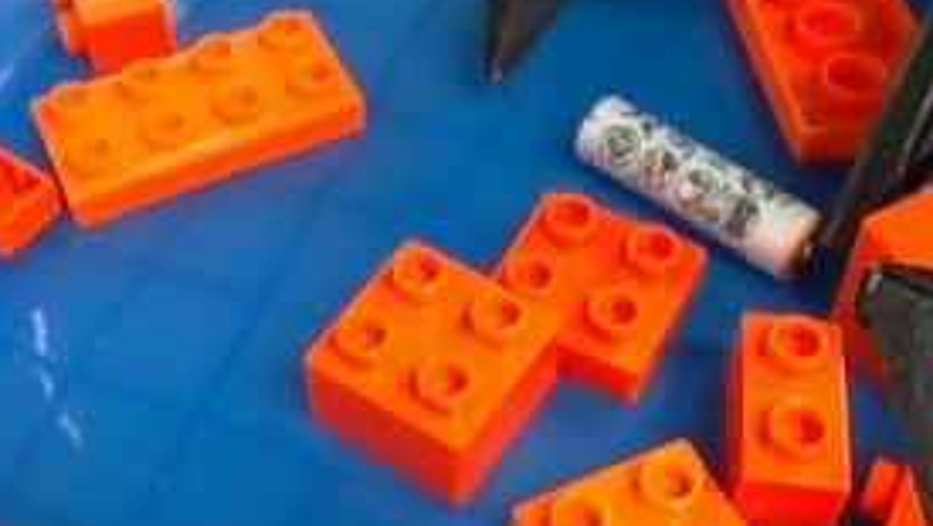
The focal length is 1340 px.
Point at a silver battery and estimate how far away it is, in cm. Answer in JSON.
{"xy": [629, 144], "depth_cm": 24.0}
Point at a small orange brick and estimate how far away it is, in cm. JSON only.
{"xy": [432, 371], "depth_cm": 20.4}
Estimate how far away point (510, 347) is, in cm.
20.8
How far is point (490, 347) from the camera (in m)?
0.208
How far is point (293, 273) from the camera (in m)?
0.243
